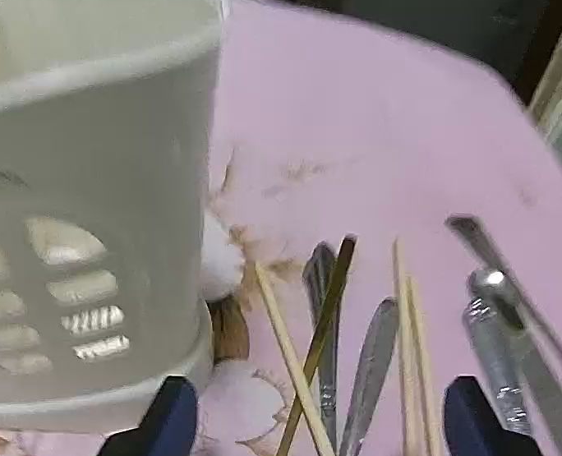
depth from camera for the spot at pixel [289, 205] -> about 0.247 m
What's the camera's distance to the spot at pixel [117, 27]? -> about 0.117 m
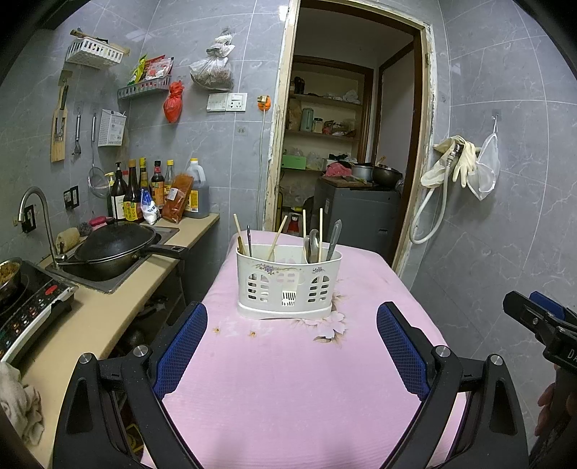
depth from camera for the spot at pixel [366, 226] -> about 1.405 m
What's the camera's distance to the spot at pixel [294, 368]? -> about 0.296 m
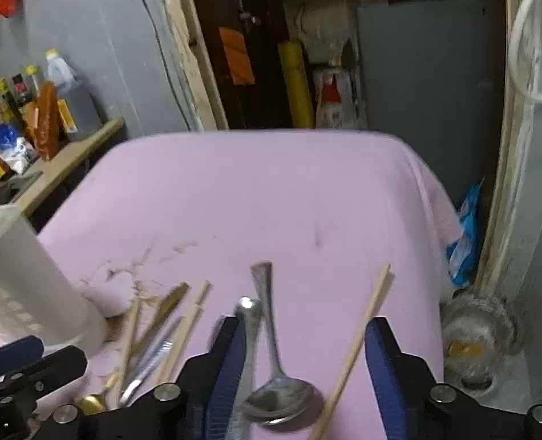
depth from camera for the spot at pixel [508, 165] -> about 0.680 m
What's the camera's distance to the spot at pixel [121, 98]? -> about 0.796 m
